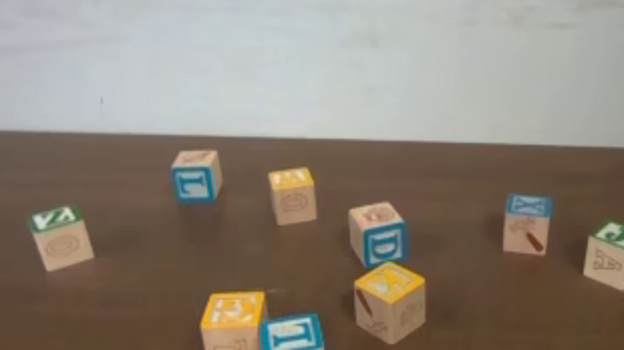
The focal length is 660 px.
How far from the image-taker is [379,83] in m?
0.61

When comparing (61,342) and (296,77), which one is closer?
(61,342)

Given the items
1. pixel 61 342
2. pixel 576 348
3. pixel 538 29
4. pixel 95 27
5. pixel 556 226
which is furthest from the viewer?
pixel 95 27

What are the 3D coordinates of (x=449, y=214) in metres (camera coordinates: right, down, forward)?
(0.108, 0.030, 0.496)

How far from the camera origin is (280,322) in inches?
13.60

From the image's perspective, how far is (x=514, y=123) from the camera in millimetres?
598

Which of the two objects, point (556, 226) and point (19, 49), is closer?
point (556, 226)

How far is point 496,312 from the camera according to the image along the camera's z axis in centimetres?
38.2

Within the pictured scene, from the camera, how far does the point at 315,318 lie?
1.130ft

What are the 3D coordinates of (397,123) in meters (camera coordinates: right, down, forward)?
(0.084, -0.049, 0.625)

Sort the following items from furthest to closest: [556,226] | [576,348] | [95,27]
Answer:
[95,27] → [556,226] → [576,348]

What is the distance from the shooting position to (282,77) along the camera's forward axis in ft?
2.07

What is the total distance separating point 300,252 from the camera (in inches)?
18.36

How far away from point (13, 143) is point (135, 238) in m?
0.26

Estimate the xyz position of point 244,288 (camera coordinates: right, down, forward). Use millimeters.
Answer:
(-41, 74, 432)

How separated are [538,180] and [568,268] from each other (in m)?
0.14

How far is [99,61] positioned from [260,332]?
16.23 inches

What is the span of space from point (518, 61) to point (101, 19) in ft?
1.25

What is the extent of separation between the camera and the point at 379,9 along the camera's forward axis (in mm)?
580

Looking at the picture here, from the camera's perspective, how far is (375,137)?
636mm

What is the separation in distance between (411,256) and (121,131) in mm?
367

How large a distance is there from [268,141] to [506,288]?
0.32m

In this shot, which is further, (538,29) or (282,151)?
(282,151)
